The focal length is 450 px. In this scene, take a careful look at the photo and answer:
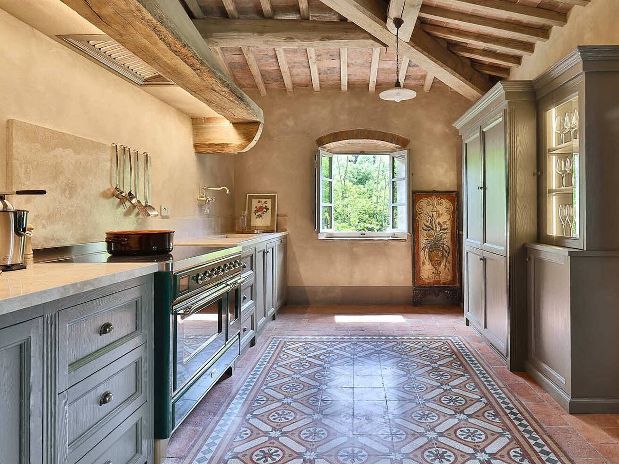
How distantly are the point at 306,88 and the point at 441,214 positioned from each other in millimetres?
2431

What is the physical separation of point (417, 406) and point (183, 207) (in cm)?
270

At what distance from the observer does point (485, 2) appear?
3.48m

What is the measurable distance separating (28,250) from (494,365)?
3144 mm

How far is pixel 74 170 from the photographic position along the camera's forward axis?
8.66 feet

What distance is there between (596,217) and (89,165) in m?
3.03

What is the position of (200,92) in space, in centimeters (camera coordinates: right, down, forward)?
(-73, -95, 308)

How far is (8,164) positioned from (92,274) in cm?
89

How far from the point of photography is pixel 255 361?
143 inches

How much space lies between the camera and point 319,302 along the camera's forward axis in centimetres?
602

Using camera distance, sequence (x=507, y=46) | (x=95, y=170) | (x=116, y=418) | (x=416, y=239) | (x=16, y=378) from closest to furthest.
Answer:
1. (x=16, y=378)
2. (x=116, y=418)
3. (x=95, y=170)
4. (x=507, y=46)
5. (x=416, y=239)

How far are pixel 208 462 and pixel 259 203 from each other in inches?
160

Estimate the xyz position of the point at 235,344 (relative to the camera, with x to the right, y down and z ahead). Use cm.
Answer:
(-52, 80, 326)

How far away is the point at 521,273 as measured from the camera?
3.25 m

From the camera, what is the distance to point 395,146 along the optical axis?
5.81m

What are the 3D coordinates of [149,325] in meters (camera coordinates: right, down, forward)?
(-0.72, 0.42, 2.11)

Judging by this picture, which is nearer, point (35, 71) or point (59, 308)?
point (59, 308)

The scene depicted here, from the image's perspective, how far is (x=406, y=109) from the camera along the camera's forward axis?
228 inches

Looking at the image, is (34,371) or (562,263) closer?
(34,371)

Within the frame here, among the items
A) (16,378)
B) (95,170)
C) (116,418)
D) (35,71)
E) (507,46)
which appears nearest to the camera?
(16,378)

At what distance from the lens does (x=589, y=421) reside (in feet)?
8.00

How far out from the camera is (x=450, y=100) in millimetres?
5751

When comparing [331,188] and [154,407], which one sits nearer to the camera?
[154,407]
